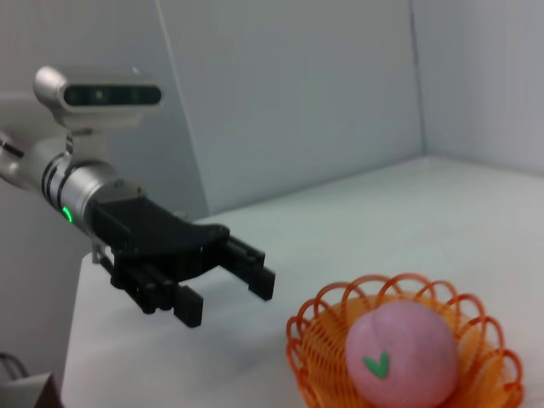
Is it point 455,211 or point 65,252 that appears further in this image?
point 65,252

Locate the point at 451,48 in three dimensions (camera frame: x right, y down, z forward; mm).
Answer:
(264, -237, 788)

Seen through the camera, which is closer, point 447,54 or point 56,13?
point 447,54

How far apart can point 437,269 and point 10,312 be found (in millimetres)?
1013

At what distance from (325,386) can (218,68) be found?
586 millimetres

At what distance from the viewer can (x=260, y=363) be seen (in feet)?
1.291

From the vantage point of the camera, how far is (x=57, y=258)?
116.1 centimetres

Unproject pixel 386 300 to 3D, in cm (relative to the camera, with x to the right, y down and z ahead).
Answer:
(8.1, 7.1, 38.6)

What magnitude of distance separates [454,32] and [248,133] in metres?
0.346

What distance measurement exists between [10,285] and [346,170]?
0.783 meters

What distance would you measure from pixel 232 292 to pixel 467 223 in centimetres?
27.2

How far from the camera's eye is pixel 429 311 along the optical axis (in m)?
0.308

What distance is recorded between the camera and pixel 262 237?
67.5 cm

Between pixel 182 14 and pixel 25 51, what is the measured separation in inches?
15.90

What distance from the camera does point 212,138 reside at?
82.4 cm

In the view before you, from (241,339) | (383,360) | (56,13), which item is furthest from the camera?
(56,13)

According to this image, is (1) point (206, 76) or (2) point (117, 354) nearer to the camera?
(2) point (117, 354)

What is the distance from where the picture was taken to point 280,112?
842mm

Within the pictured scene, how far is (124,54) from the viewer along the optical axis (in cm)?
103.9

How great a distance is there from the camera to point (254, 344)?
1.378 feet

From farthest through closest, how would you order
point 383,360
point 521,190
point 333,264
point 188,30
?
point 188,30, point 521,190, point 333,264, point 383,360

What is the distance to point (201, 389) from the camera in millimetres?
376

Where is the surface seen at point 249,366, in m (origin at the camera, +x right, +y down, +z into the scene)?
(-0.021, 0.122, 0.391)
